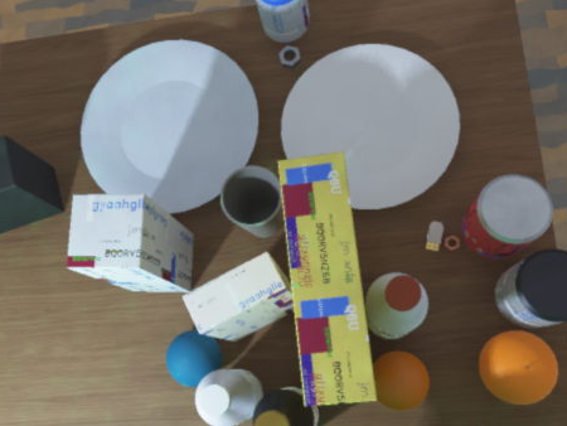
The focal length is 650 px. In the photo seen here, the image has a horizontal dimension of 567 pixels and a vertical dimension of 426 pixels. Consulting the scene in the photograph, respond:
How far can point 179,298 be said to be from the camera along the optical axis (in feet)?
2.694

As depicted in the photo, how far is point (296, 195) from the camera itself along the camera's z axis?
1.745 feet

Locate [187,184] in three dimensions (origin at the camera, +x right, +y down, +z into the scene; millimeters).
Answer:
(-126, -37, 846)

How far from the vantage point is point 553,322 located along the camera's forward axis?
0.670m

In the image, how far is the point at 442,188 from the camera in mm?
819

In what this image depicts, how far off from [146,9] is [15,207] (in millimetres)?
1317

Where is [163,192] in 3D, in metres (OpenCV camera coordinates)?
(-0.158, -0.027, 0.845)

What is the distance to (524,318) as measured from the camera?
71.0cm

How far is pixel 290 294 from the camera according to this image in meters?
0.664

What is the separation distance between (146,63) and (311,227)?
0.471 meters

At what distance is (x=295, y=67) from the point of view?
34.47 inches

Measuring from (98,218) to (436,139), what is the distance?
1.395 feet

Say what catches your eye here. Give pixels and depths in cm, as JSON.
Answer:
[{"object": "ball", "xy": [193, 357], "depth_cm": 73.6}, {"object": "box", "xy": [325, 281], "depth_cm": 51.4}, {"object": "bottle", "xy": [400, 301], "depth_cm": 56.5}]

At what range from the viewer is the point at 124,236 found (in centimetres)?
63.1
